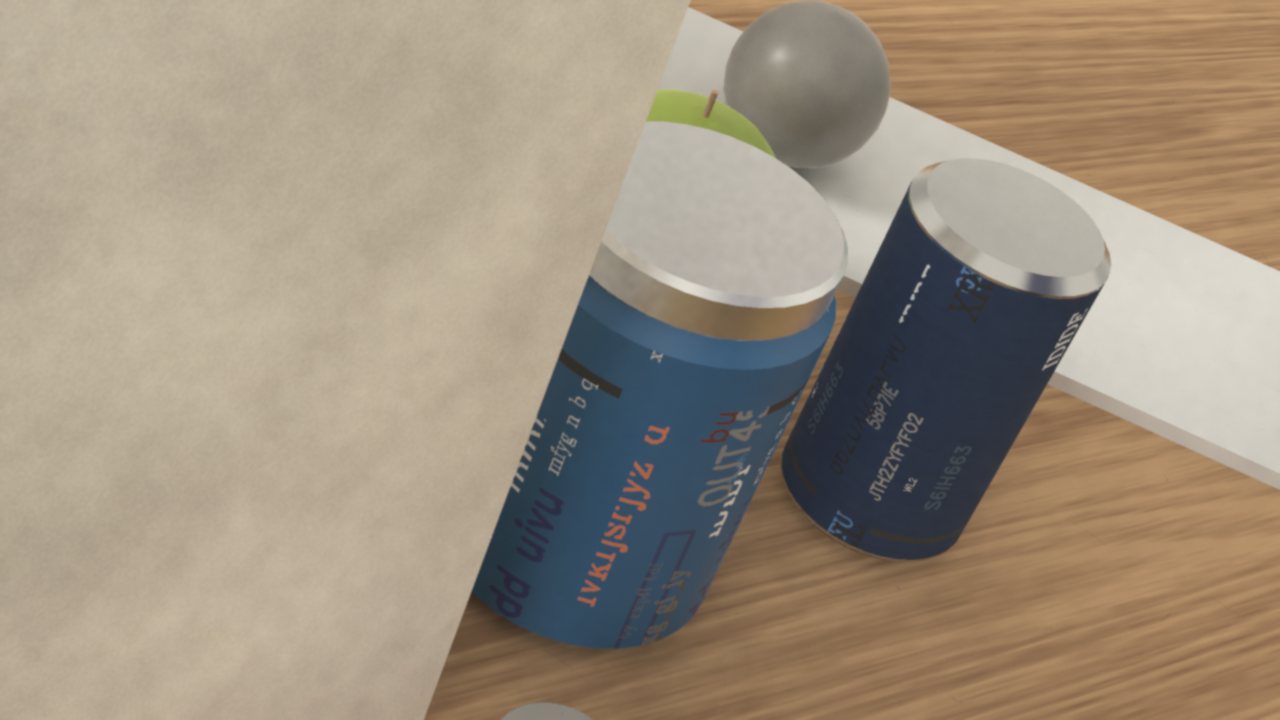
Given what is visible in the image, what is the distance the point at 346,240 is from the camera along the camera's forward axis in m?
0.369

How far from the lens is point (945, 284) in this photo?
592mm

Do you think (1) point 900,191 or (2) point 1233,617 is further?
(1) point 900,191

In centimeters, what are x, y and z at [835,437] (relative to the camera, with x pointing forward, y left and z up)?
(64.0, -6.2, -2.5)

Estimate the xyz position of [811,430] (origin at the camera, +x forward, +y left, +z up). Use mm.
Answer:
(651, -56, -23)

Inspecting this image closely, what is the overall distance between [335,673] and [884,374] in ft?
0.702

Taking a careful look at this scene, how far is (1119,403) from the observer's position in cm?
76.3

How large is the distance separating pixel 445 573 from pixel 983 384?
0.197 metres

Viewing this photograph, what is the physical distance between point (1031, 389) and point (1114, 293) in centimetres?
22.0

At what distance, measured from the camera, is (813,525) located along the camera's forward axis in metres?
0.662

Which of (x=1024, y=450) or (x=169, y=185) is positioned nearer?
(x=169, y=185)

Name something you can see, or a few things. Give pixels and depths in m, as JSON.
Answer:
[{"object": "can", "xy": [942, 357], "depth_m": 0.604}]

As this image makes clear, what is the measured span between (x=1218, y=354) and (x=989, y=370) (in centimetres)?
24.3

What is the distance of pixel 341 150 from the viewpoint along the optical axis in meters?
0.351

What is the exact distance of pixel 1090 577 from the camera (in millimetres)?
686

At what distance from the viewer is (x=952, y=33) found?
974mm

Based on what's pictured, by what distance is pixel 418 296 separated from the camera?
39.9cm

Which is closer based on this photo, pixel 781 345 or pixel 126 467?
pixel 126 467
